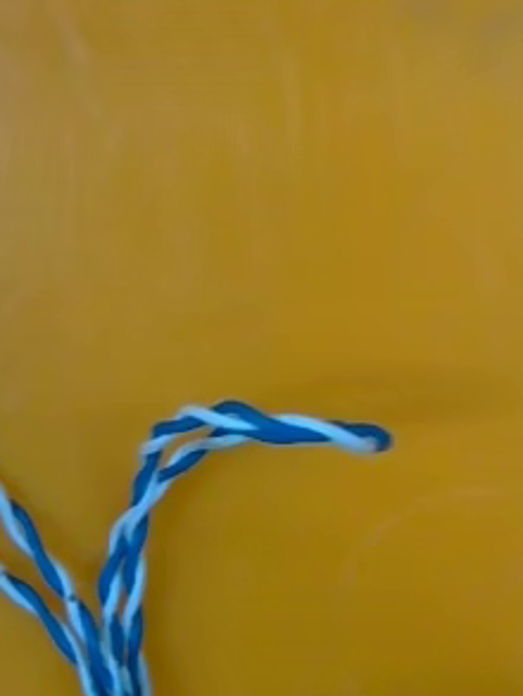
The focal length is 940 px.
What's the camera depth reading for pixel <208, 640>?
10.5 cm
Please report the distance between the lens and pixel <122, 212>.
9.9 cm
I'd like the distance from the camera to pixel <108, 167>.
9.9 cm
Give me the direct distance from pixel <24, 595> to pixel <208, 640>.
2.1 cm
Check whether the distance from the camera to pixel <24, 595> is below 4.4 cm.
no
Camera distance of pixel <319, 395>?
10.0 cm
Estimate the distance between the camera and pixel <426, 633>.
10.4 cm
